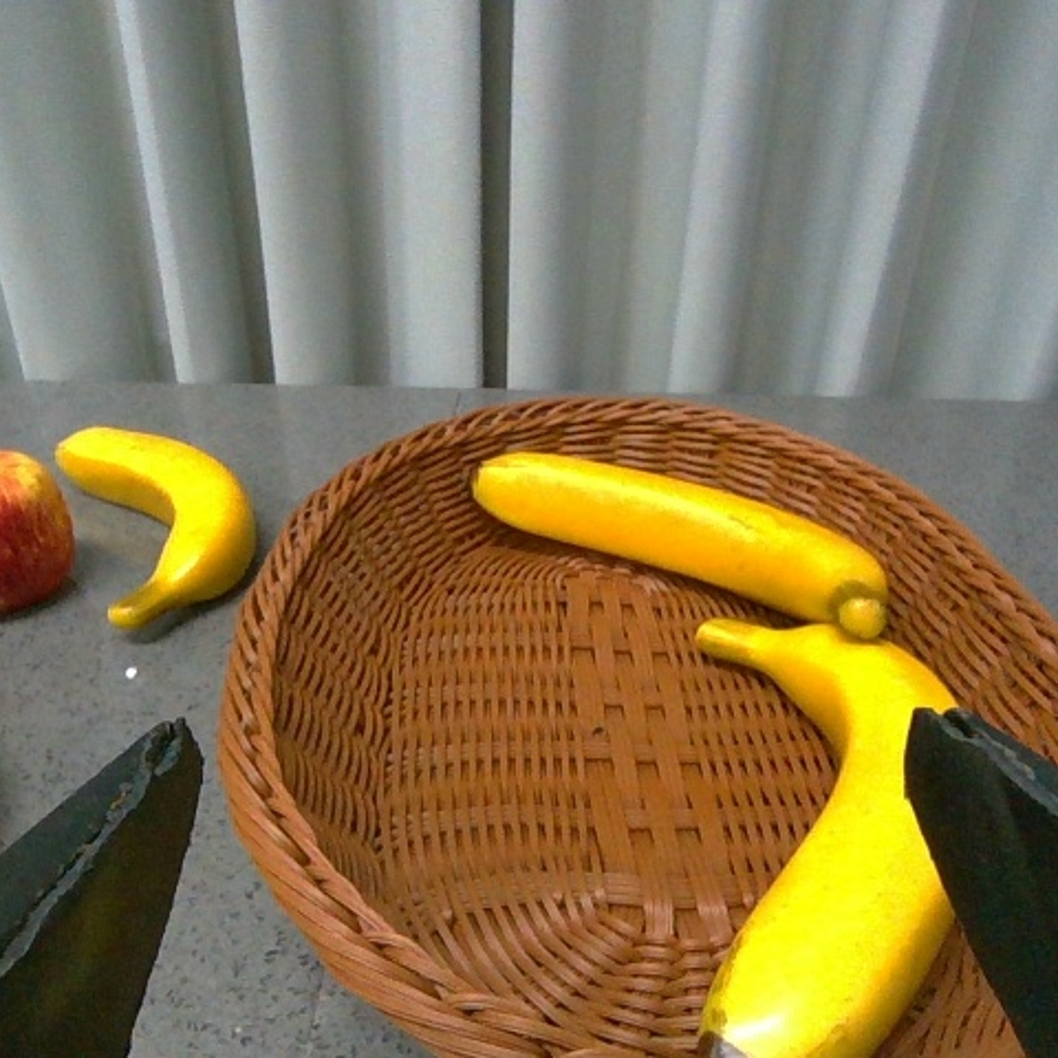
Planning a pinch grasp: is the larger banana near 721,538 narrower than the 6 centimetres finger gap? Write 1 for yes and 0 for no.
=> 1
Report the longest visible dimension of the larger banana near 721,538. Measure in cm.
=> Roughly 17.3 centimetres.
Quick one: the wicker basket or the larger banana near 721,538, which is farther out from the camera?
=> The larger banana.
